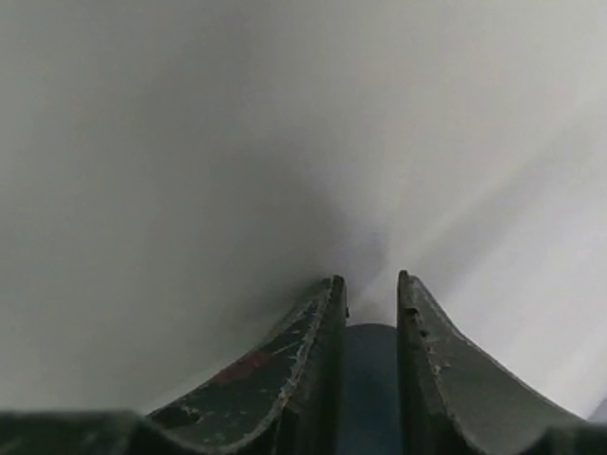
1. Which is nearer to the camera, would you say: the spot at (x=522, y=424) or the spot at (x=407, y=297)?
A: the spot at (x=407, y=297)
B: the spot at (x=522, y=424)
B
2. How much depth separates the spot at (x=230, y=97) from the spot at (x=387, y=254)?
A: 0.13 m
B: 0.03 m
C: 0.06 m
C
3. Tell me which of the spot at (x=542, y=114) and the spot at (x=44, y=292) is more distant from the lens.
A: the spot at (x=44, y=292)
B: the spot at (x=542, y=114)
B
4. I want to know how far the spot at (x=387, y=254) is from the spot at (x=522, y=424).
A: 0.19 m
B: 0.39 m
C: 0.09 m
D: 0.04 m
C
5. Distance from camera to the spot at (x=279, y=15): does it exceed 0.044 m?
A: Yes
B: No
A
